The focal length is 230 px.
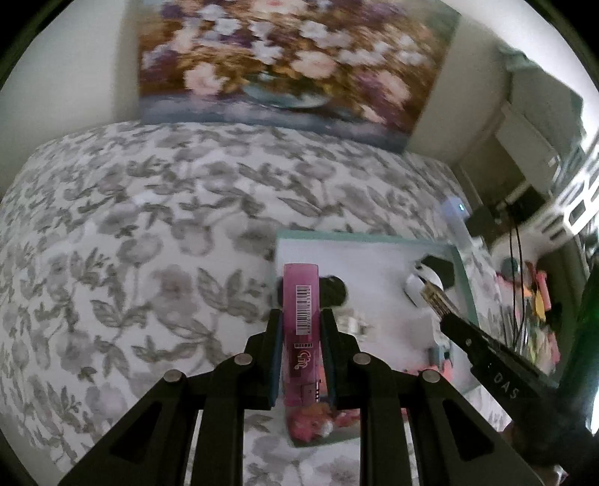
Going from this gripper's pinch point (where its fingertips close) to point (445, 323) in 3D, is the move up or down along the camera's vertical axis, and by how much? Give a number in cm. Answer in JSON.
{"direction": "down", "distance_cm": 2.2}

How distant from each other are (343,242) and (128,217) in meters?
0.304

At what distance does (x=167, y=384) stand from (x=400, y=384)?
84 millimetres

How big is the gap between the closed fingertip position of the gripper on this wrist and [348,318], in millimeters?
100

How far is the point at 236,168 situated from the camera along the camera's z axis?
333 millimetres

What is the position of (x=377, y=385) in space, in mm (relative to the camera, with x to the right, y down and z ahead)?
(26, 43, 65)

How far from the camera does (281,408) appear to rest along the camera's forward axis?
20.0cm

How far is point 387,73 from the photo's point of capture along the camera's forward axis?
0.307 m

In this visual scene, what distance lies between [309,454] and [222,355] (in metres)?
0.145

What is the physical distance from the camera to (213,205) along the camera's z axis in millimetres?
293

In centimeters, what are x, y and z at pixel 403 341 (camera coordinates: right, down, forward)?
(13.2, 10.8, 25.6)

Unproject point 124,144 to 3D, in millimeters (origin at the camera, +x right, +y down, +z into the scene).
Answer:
(-352, -227, 322)

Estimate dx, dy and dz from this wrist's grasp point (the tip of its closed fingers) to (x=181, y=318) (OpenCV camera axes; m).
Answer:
(-0.127, 0.033, 0.091)

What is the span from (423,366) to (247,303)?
0.238 metres

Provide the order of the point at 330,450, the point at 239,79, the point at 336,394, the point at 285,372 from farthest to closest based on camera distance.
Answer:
the point at 239,79
the point at 330,450
the point at 285,372
the point at 336,394

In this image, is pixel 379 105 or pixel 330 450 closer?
pixel 330 450

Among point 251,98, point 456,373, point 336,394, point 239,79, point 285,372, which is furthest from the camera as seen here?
point 251,98

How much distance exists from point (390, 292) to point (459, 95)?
1.741ft

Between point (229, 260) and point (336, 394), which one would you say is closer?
point (336, 394)

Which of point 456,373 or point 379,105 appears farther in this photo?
point 379,105

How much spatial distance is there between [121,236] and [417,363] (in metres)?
0.429

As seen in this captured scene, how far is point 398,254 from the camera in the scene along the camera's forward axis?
31.5cm

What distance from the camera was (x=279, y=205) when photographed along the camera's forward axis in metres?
0.314

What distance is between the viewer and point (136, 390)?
0.170 metres

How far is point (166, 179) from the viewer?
0.982 feet

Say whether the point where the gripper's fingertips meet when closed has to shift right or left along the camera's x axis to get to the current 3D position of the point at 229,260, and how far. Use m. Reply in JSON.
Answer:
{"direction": "left", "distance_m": 0.082}

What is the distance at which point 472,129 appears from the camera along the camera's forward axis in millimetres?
430
